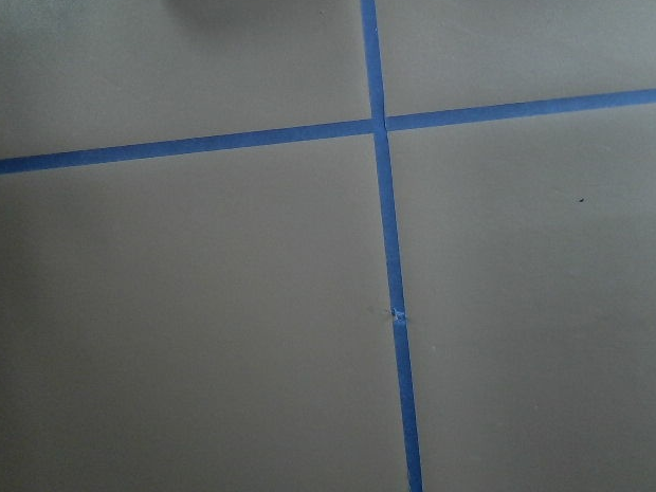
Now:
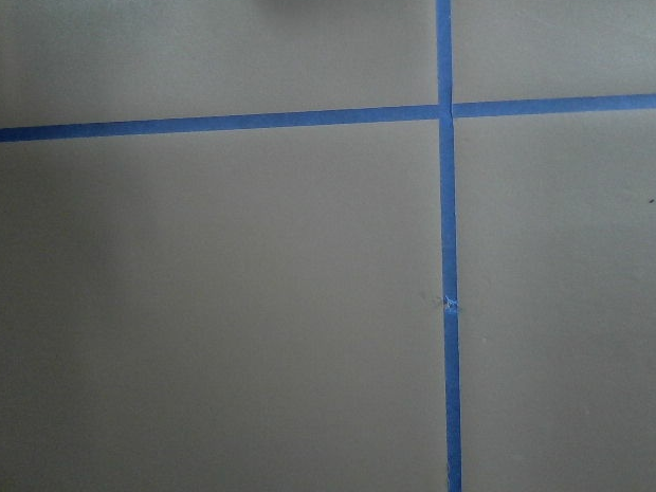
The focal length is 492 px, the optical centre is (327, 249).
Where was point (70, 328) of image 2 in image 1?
[9, 375]
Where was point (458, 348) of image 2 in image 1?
[409, 357]
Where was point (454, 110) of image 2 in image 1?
[387, 123]
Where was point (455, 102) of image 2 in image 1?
[388, 115]
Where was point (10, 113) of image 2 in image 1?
out of view
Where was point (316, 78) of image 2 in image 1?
[247, 98]
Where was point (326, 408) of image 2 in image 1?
[284, 430]
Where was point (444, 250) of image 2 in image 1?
[389, 263]
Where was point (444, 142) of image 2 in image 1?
[381, 156]
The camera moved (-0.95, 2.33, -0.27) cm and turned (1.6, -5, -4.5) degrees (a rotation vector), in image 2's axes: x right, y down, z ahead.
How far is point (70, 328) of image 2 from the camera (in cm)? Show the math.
In image 1: (9, 375)
Lens distortion: small
With the camera's turn undone = (9, 375) rotated by (-1.6, 5, 4.5) degrees = (56, 360)
Disparity in y = 360 - 328 = 32 px
Pixels from centre = 360 - 249 = 111 px
Depth = (focal length * move down - pixels from centre * move ahead) / disparity = (492 * 2.33 - 111 * (-0.27)) / 32 = (1146.36 - (-29.97)) / 32 = 1176.33 / 32 = 36.8 cm
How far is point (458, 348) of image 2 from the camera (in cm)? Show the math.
In image 1: (409, 357)
Lens distortion: small
With the camera's turn undone = (409, 357) rotated by (-1.6, 5, 4.5) degrees = (445, 382)
Disparity in y = 382 - 348 = 34 px
Pixels from centre = 382 - 249 = 133 px
Depth = (focal length * move down - pixels from centre * move ahead) / disparity = (492 * 2.33 - 133 * (-0.27)) / 34 = (1146.36 - (-35.91)) / 34 = 1182.27 / 34 = 34.8 cm
